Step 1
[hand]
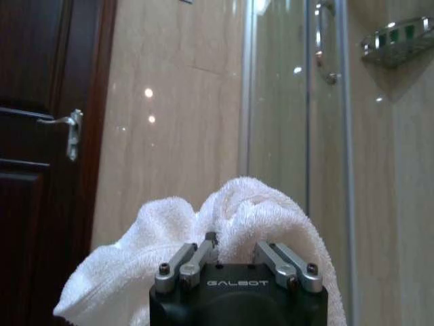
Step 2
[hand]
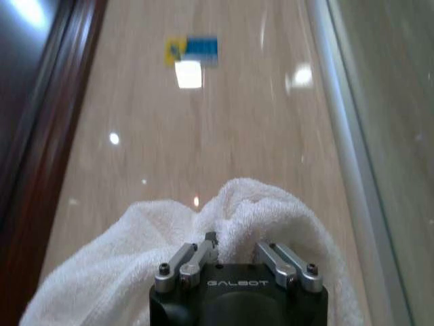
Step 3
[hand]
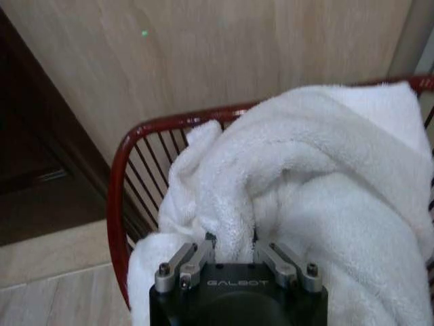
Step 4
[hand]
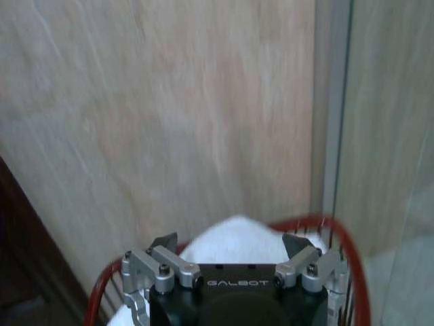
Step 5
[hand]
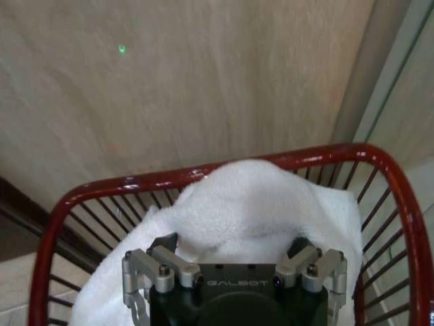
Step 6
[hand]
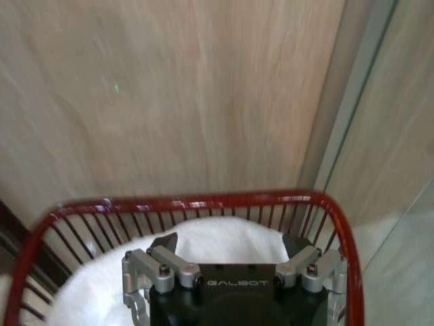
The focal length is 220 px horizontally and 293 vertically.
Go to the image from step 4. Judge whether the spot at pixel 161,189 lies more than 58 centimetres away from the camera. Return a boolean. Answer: False
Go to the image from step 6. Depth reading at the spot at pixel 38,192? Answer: 34.5 centimetres.
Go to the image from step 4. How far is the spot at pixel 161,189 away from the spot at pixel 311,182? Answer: 29.7 centimetres.
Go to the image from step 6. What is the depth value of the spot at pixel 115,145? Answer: 32.0 centimetres.
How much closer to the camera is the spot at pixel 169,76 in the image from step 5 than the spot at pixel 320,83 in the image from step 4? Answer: 10.3 centimetres.
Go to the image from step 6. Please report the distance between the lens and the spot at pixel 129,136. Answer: 31.6 centimetres.
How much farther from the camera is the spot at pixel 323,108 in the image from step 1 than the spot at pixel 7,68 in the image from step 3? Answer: 25.1 centimetres.
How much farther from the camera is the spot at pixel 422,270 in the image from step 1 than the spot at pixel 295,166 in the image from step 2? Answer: 74.4 centimetres.
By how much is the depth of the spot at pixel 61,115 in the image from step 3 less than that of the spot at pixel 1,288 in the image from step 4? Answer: 22.9 centimetres.
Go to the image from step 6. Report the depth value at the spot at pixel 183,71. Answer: 27.9 centimetres.
